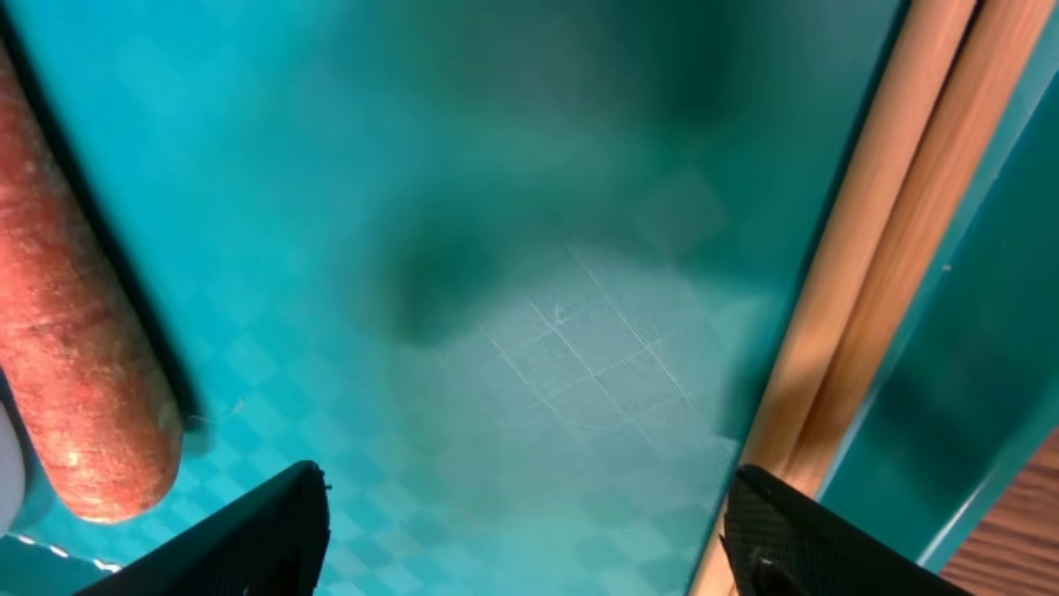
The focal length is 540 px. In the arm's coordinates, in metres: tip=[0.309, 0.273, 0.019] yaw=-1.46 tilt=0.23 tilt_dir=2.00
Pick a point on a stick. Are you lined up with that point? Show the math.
Stick: at (811, 323)
Where the gripper would land: (547, 413)
Error right in the image ≈ 0.045 m
Error up in the image ≈ 0.030 m
Image right, in the arm's axes = (cos(yaw), sin(yaw)) = (cos(-1.46), sin(-1.46)) = (0.111, -0.994)
Image up, in the arm's axes = (-sin(yaw), cos(yaw)) = (0.994, 0.111)
Move = error right · image right + error up · image up = 0.045 · (0.111, -0.994) + 0.030 · (0.994, 0.111) = (0.035, -0.041) m
New position = tip + move = (0.309, 0.273) + (0.035, -0.041) = (0.344, 0.232) m
Distance to move = √(0.035² + (-0.041)²) = 0.054 m
Lined up (within 0.02 m)? 0.054 ≥ 0.02, so no
